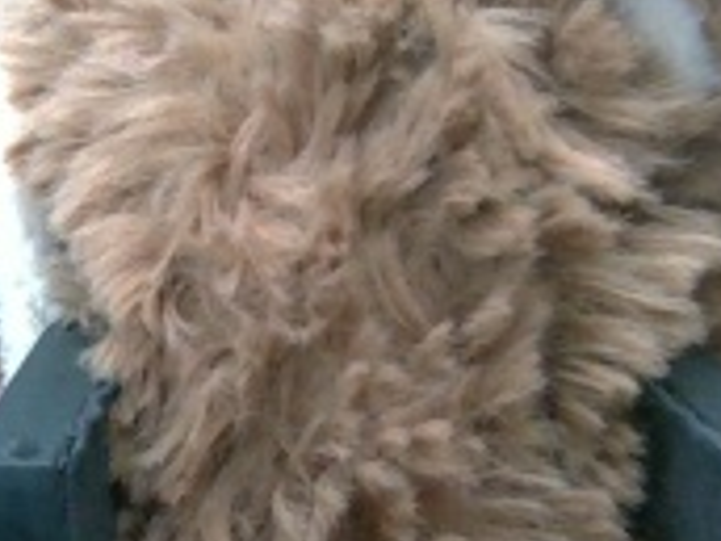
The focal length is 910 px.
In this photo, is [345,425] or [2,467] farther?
[345,425]

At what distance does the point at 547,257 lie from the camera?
3.40 inches

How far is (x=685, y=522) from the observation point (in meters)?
0.075

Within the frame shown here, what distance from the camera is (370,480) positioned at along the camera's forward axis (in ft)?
0.278

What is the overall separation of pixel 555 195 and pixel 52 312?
49 millimetres

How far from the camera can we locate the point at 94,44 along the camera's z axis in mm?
82

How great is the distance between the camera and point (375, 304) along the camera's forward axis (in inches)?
3.47

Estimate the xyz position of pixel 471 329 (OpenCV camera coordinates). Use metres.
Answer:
(0.010, 0.006, 0.089)

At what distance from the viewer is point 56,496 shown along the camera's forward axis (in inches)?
2.53

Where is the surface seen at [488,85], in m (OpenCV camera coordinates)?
(0.012, -0.017, 0.088)

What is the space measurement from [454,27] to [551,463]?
4.1cm

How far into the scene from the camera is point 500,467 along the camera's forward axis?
0.079 m

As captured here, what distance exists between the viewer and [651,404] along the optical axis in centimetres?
7.9

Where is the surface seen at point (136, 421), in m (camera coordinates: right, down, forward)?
(-0.019, 0.013, 0.075)

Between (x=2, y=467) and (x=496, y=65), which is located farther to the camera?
(x=496, y=65)

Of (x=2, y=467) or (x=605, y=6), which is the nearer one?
(x=2, y=467)

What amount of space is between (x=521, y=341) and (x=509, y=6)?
0.033m

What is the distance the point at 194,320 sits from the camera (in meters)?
0.078

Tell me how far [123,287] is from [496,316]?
0.035 metres

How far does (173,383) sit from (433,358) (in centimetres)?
2.6
